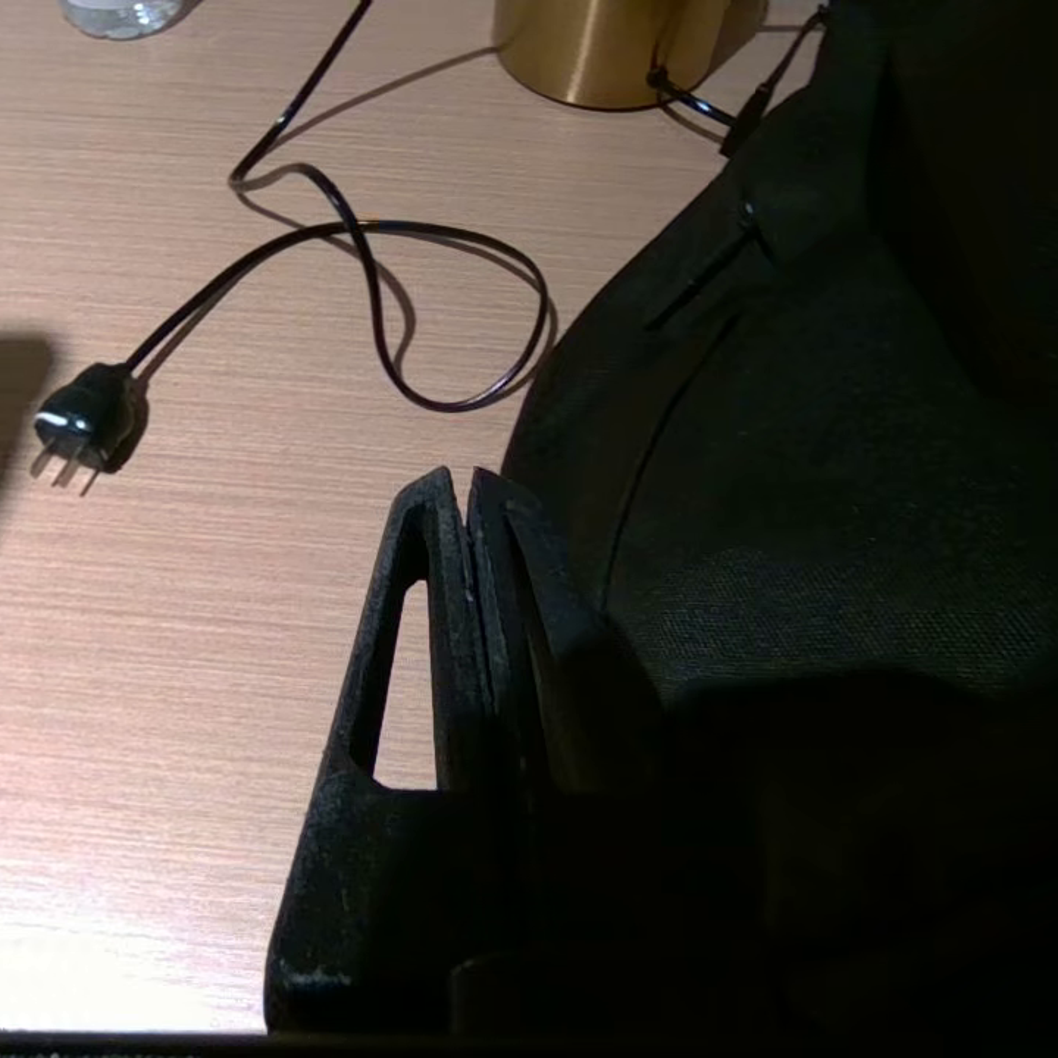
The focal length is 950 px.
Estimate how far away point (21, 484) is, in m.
0.363
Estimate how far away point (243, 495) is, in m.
0.359
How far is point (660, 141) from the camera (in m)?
0.453
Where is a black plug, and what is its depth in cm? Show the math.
Pixel: (88, 420)
Edge pixels: (52, 393), (122, 463)
Span in the image = √((122 − 52)² + (463 − 393)²) = 99 px
Physical span ≈ 3.7 cm
Depth = focal length × physical span / span in the image = 950 × 3.7 / 99 = 35.5 cm
